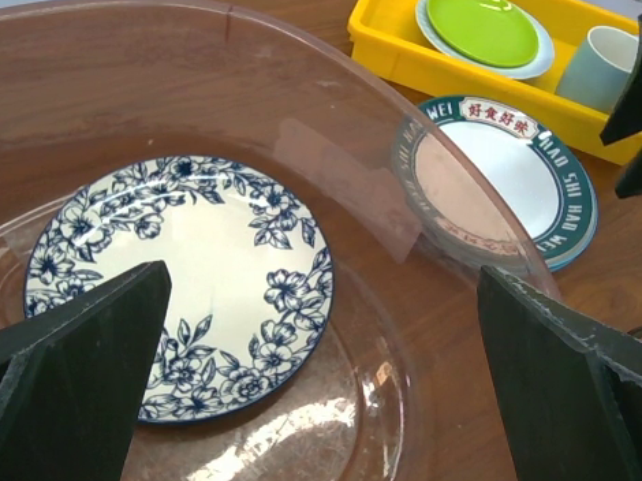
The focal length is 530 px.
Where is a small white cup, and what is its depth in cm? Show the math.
Pixel: (594, 78)
Edges: (583, 103), (617, 29)
Size in pixels = √((617 − 583)² + (103 − 29)²) = 81 px
Physical size ≈ 9.3 cm
Distance from the camera = focal length × physical size / size in pixels = 530 × 9.3 / 81 = 60.9 cm
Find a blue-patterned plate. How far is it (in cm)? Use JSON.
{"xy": [239, 242], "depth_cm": 43.0}
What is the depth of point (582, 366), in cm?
8.4
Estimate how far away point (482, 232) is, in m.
0.33
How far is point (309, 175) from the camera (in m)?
0.44
